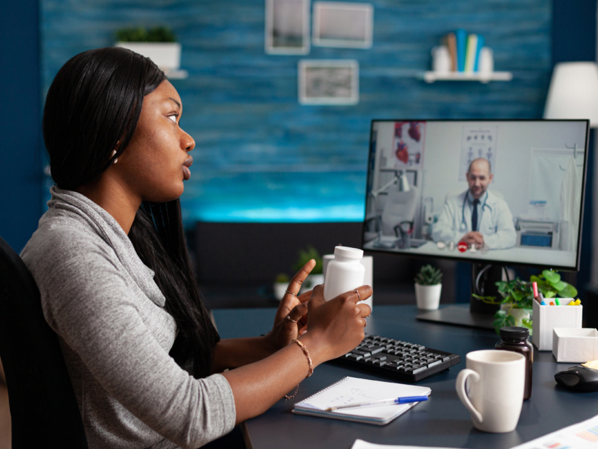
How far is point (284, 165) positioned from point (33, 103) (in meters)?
1.67

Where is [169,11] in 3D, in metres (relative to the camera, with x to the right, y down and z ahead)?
(-0.85, -1.40, 3.91)

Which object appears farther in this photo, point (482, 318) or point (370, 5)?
point (370, 5)

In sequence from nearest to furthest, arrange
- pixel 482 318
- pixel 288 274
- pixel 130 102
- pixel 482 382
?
1. pixel 482 382
2. pixel 130 102
3. pixel 482 318
4. pixel 288 274

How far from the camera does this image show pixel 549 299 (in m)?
1.24

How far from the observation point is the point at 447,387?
3.39 feet

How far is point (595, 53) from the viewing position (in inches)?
168

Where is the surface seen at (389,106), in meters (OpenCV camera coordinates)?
(0.64, -0.83, 4.15)

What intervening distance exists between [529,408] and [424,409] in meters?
0.17

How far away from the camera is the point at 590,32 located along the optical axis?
167 inches

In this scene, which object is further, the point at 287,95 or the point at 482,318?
the point at 287,95

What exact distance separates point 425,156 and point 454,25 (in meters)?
2.87

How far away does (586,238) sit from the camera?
4.36 meters

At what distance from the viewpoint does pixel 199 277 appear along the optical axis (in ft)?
12.3

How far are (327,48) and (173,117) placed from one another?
3155 mm

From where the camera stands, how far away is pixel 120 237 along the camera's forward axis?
1035 millimetres

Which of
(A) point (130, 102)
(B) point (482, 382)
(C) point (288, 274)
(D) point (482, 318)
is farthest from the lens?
(C) point (288, 274)

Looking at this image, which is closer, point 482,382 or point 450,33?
point 482,382

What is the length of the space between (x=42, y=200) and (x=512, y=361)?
3.67 m

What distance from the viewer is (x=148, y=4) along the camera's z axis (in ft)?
12.7

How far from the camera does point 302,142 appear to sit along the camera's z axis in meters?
4.12

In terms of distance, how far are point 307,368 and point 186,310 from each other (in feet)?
1.10

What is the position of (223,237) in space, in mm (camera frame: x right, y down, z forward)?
(-486, 84, 3840)
